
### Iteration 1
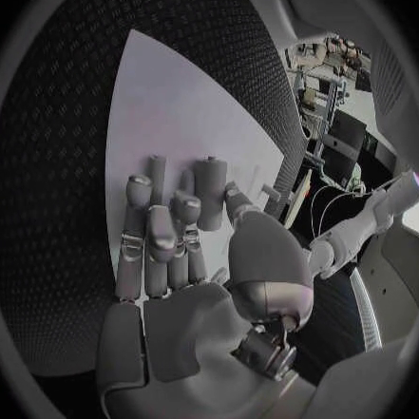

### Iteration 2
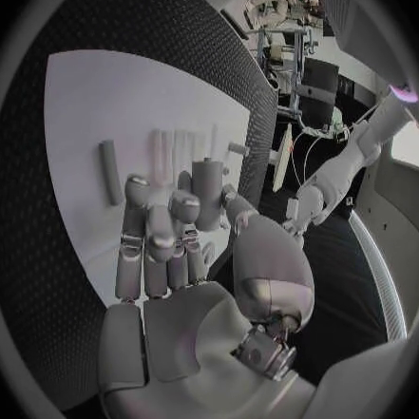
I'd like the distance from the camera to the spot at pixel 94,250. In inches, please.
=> 4.2 in.
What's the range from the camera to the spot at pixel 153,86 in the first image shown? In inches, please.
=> 3.0 in.
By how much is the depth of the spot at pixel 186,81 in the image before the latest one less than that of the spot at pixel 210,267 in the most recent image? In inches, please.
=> 12.8 in.
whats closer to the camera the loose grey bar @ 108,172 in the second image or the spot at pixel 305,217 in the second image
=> The loose grey bar @ 108,172 in the second image.
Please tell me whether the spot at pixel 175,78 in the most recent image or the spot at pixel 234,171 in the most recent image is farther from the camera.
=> The spot at pixel 234,171 in the most recent image.
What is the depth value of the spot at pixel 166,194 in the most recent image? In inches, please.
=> 6.9 in.
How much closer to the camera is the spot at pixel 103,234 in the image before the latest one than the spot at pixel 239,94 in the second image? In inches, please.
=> 5.7 in.
